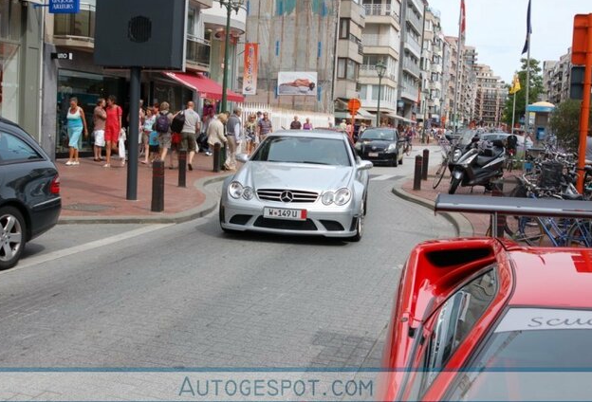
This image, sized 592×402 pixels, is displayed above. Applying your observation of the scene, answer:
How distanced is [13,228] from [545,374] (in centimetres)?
673

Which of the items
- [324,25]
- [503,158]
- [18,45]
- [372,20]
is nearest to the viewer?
[503,158]

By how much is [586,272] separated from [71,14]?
2212cm

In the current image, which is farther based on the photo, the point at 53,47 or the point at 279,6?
the point at 279,6

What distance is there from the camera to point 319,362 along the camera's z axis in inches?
193

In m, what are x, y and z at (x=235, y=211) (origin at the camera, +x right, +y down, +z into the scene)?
(-0.81, 0.15, 9.74)

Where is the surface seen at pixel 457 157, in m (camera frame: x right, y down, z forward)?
(3.83, -1.02, 17.08)

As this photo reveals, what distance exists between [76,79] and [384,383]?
2296 cm

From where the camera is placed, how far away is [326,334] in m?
5.59

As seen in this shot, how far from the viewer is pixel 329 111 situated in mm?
59472

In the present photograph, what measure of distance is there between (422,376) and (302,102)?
192ft

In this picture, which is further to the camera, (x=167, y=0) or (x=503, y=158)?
(x=503, y=158)

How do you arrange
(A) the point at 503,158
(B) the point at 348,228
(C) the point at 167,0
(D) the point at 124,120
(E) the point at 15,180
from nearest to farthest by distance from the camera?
1. (E) the point at 15,180
2. (B) the point at 348,228
3. (C) the point at 167,0
4. (A) the point at 503,158
5. (D) the point at 124,120

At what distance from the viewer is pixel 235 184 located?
9944 millimetres

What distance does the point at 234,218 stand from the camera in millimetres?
9811

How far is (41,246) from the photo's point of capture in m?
9.14

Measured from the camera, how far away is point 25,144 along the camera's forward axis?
27.3 ft

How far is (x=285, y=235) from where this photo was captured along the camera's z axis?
34.1 ft

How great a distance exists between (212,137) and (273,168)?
11.5 meters

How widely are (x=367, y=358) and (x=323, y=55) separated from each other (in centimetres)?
5537

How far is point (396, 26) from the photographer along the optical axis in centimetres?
7951

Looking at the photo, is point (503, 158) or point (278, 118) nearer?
point (503, 158)

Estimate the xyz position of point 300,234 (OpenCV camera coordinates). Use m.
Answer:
(0.06, 0.46, 9.77)
